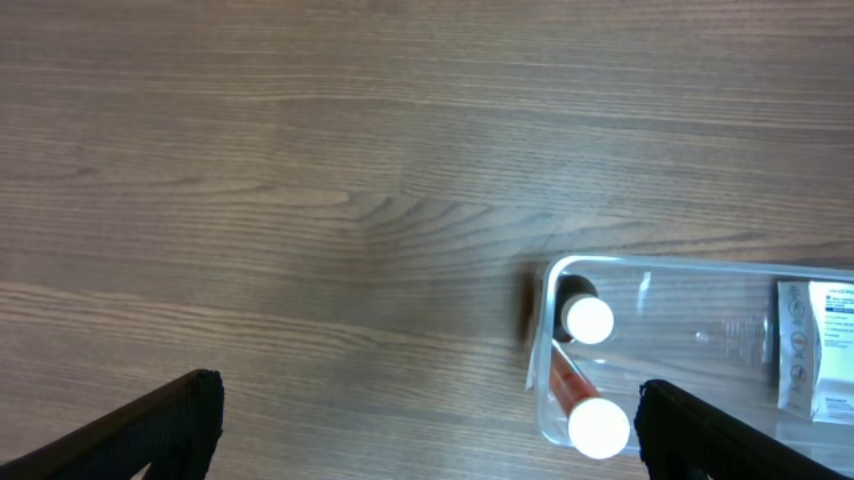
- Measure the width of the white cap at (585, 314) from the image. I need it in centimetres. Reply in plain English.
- The white cap at (585, 314) measures 3.2 centimetres across.
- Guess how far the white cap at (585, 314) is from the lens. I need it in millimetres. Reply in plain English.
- The distance between the lens and the white cap at (585, 314) is 277 millimetres.
